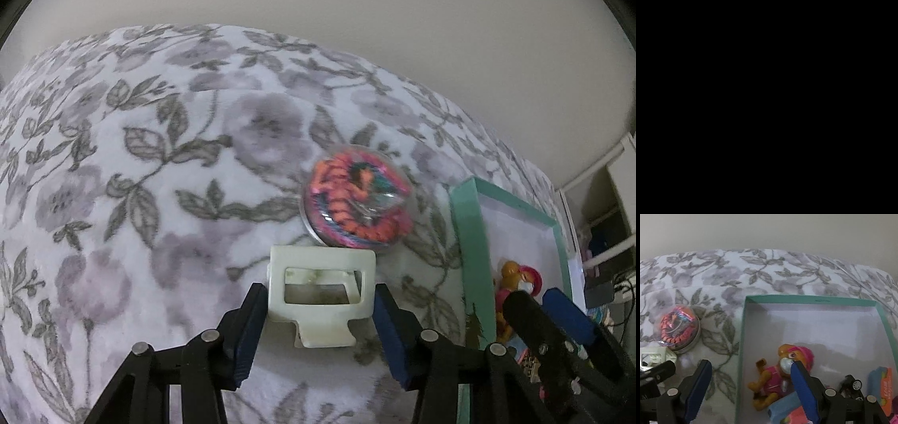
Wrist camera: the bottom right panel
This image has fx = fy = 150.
Subtracting the depth of the small black car at pixel 851,385 from that of the dome at pixel 677,330 gives 3.9 cm.
Out of pixel 692,362 and the clip at pixel 654,357, the one further from the camera is pixel 692,362.
Measured from the camera, the farther of the teal box at pixel 810,299 and pixel 799,231 is pixel 799,231.
